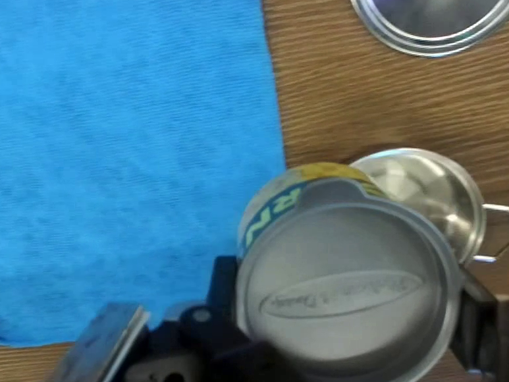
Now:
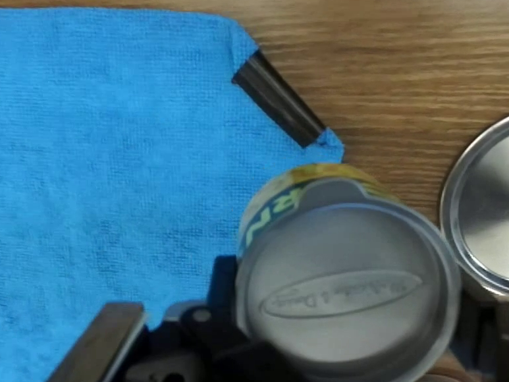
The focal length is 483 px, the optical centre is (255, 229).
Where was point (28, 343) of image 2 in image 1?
[26, 210]
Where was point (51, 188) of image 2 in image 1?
[8, 51]
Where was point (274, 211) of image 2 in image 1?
moved
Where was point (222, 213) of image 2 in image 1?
[164, 37]
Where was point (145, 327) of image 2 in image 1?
on the gripper
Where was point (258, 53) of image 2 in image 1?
out of view
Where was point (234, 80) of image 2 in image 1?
out of view
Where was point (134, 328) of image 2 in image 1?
on the gripper
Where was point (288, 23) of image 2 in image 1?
out of view
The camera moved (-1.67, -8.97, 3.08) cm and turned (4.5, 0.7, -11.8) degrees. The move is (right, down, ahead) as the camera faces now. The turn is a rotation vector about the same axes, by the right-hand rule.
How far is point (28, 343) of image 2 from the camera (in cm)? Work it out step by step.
Same point in image 1: (26, 210)
Lens distortion: small
Corrected for the turn = (26, 210) rotated by (-4.5, -0.7, 11.8) degrees = (25, 201)
Shift in y = 201 - 343 = -142 px
Pixels from centre = 201 - 229 = -28 px
Depth = (focal length * move down - pixels from centre * move ahead) / shift = (483 * (-8.97) - (-28) * 3.08) / (-142) = (-4332.51 - (-86.24)) / (-142) = -4246.27 / (-142) = 29.9 cm
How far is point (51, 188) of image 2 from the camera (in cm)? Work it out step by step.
Same point in image 1: (8, 51)
Lens distortion: small
Corrected for the turn = (8, 51) rotated by (-4.5, -0.7, 11.8) degrees = (45, 46)
Shift in y = 46 - 188 = -142 px
Pixels from centre = 46 - 229 = -183 px
Depth = (focal length * move down - pixels from centre * move ahead) / shift = (483 * (-8.97) - (-183) * 3.08) / (-142) = (-4332.51 - (-563.64)) / (-142) = -3768.87 / (-142) = 26.5 cm
